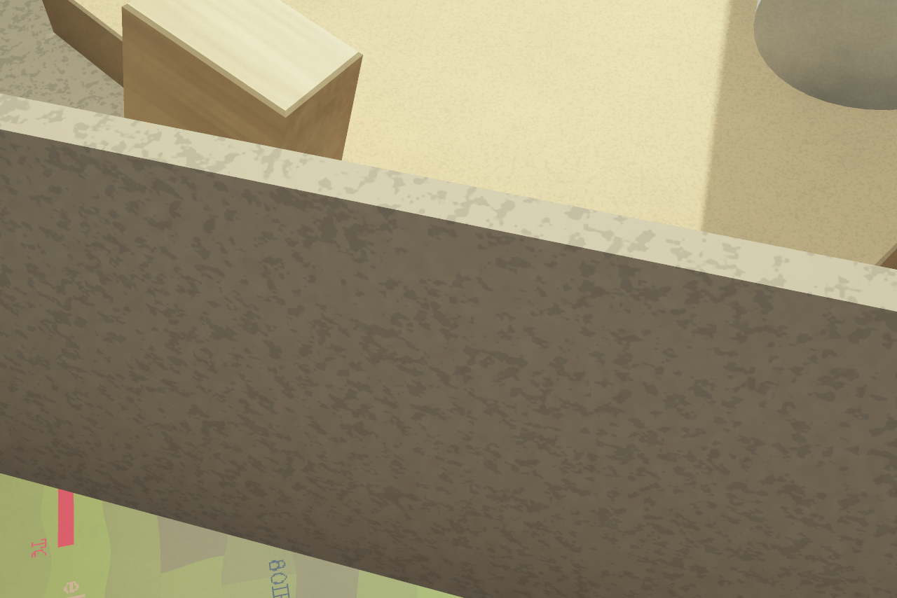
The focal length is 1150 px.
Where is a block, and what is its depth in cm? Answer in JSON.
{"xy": [239, 73], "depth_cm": 24.0}
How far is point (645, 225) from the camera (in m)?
0.152
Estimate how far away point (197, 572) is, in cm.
25.2
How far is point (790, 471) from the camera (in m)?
0.175
